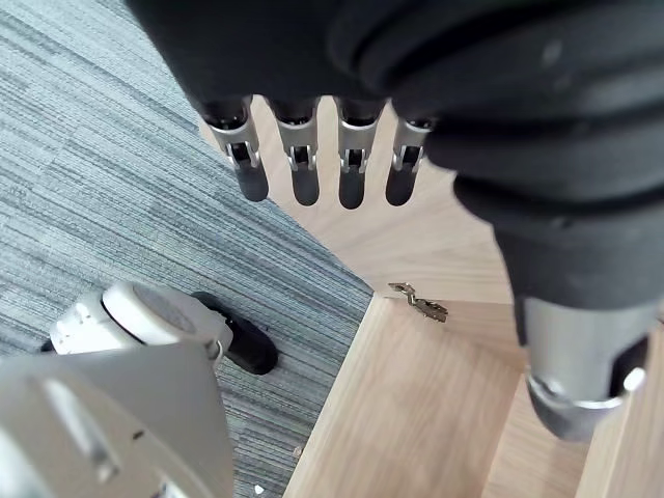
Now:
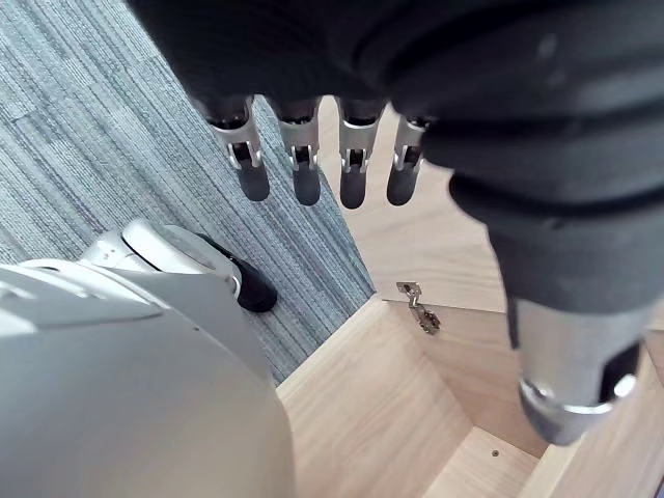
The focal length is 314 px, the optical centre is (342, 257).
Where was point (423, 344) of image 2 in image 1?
[441, 325]
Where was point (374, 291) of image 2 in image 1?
[372, 289]
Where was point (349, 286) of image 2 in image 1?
[347, 294]
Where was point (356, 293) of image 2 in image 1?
[357, 296]
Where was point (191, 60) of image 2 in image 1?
on the gripper
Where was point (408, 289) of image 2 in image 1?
[401, 289]
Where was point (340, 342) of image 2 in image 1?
[360, 355]
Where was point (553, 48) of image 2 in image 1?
on the gripper
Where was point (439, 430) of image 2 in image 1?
[488, 392]
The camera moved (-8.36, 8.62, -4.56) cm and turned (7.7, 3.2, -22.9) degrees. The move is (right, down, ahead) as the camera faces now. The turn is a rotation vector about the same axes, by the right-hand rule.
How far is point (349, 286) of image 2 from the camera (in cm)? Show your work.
Same point in image 1: (347, 294)
Lens distortion: small
With the camera's turn undone = (347, 294) rotated by (-7.7, -3.2, 22.9) degrees = (306, 332)
Shift in y = 332 - 286 = 46 px
Pixels from centre = 332 - 257 = 75 px
Depth = (focal length * move down - pixels from centre * move ahead) / shift = (314 * 8.62 - 75 * (-4.56)) / 46 = (2706.68 - (-342)) / 46 = 3048.68 / 46 = 66.3 cm
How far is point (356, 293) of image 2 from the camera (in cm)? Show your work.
Same point in image 1: (357, 296)
Lens distortion: small
With the camera's turn undone = (357, 296) rotated by (-7.7, -3.2, 22.9) degrees = (315, 338)
Shift in y = 338 - 293 = 45 px
Pixels from centre = 338 - 257 = 81 px
Depth = (focal length * move down - pixels from centre * move ahead) / shift = (314 * 8.62 - 81 * (-4.56)) / 45 = (2706.68 - (-369.36)) / 45 = 3076.04 / 45 = 68.4 cm
